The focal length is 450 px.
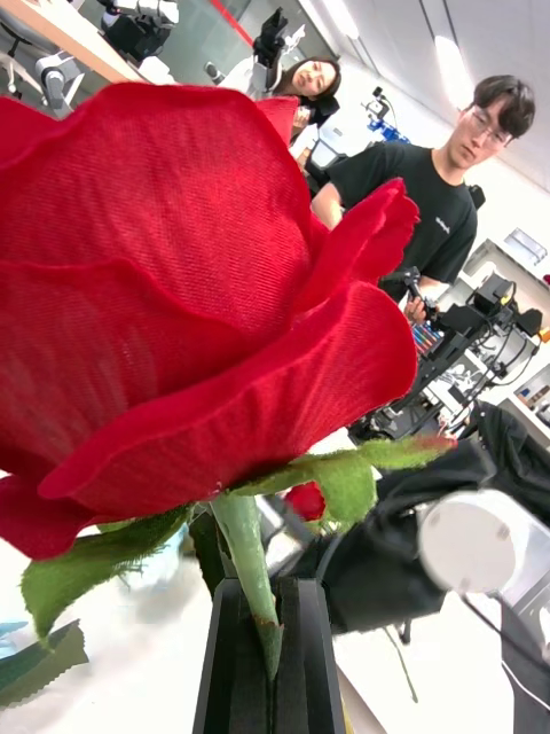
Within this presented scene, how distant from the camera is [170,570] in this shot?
0.48m

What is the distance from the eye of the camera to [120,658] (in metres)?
0.38

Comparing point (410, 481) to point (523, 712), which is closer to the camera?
point (410, 481)

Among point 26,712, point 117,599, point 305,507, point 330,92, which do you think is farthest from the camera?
point 330,92

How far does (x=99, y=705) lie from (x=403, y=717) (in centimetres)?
38.0

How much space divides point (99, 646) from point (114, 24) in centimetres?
335.6

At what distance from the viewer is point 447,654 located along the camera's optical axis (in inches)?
26.90

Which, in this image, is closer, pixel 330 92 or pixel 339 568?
pixel 339 568

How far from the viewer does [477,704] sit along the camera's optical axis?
0.67 meters

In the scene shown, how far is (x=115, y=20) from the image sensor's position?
264.8 centimetres

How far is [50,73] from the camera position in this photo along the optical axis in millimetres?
2765

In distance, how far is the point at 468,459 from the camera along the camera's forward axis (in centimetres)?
35.4

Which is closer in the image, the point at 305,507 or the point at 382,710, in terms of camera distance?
the point at 382,710

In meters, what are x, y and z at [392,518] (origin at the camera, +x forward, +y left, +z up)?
(0.357, -0.096, -0.121)

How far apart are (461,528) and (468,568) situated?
0.03 meters

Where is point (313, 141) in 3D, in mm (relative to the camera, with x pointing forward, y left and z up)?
(2216, -203, 1119)

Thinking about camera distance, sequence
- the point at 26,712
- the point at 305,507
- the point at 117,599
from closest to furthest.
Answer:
the point at 26,712 < the point at 117,599 < the point at 305,507

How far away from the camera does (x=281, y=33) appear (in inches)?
68.63

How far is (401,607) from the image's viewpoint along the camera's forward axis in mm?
339

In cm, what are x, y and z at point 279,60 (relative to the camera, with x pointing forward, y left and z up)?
(186.8, -2.7, 129.0)

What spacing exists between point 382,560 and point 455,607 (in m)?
0.51

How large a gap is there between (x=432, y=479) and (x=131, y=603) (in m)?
0.30

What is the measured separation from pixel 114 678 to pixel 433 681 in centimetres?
46.5
